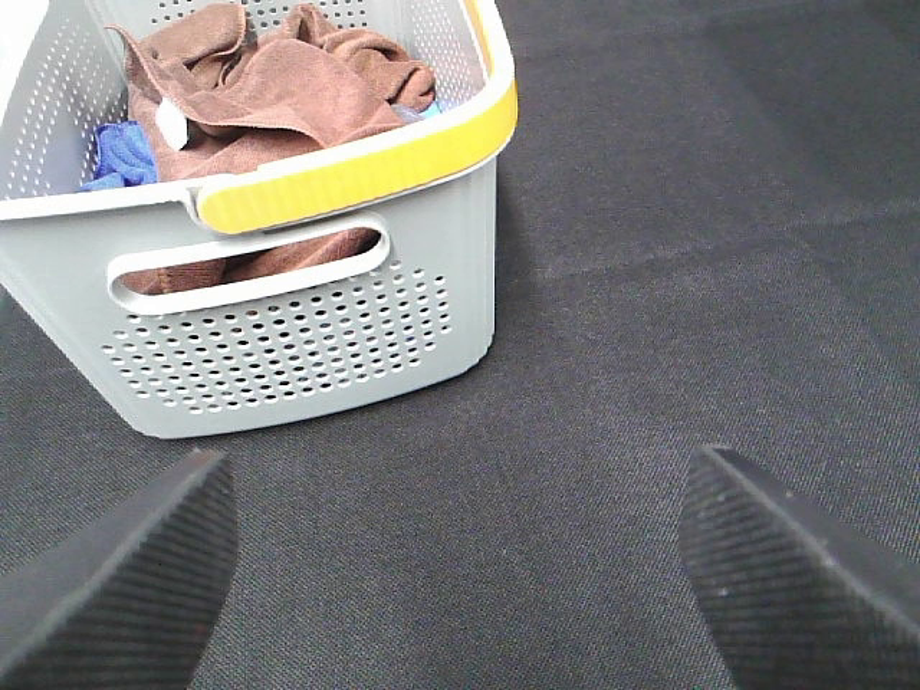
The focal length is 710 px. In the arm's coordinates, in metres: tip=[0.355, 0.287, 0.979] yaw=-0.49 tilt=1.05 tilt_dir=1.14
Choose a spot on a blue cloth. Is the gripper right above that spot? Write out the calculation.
Blue cloth: at (125, 154)
Where the gripper would land: below the picture
Error right in the picture: about -0.233 m
Error up in the picture: about 0.331 m
Picture right, in the arm's axes = (cos(yaw), sin(yaw)) = (cos(-0.49), sin(-0.49)) = (0.882, -0.471)
Picture up, in the arm's axes = (-sin(yaw), cos(yaw)) = (0.471, 0.882)
Move = error right * picture right + error up * picture up = -0.233 * (0.882, -0.471) + 0.331 * (0.471, 0.882) = (-0.050, 0.402) m
Target = tip + move = (0.355, 0.287) + (-0.050, 0.402) = (0.305, 0.689) m
Distance to move = sqrt((-0.050)^2 + 0.402^2) = 0.405 m
Lined up (within 0.02 m)? 0.405 >= 0.02, so no
